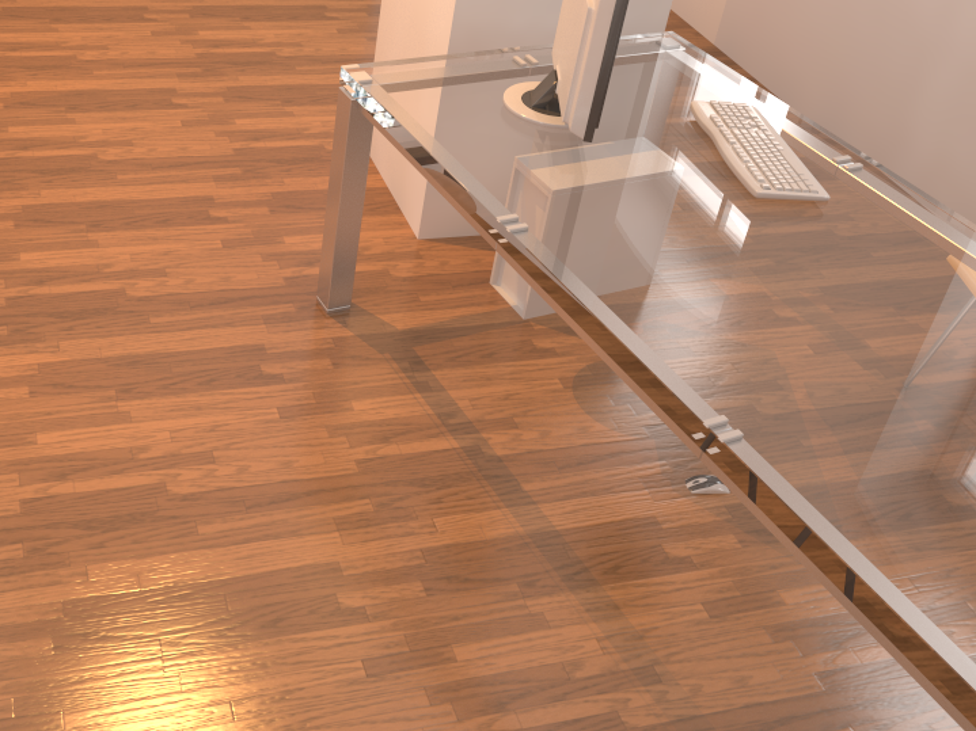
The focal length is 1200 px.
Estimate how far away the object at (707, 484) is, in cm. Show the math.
Edge pixels: (686, 486), (726, 485)
True size ~ 10.2 cm
Size in pixels = sqrt((726 - 686)**2 + (486 - 485)**2) = 40 px
Depth = focal length * true size / size in pixels = 1200 * 10.2 / 40 = 306.0 cm
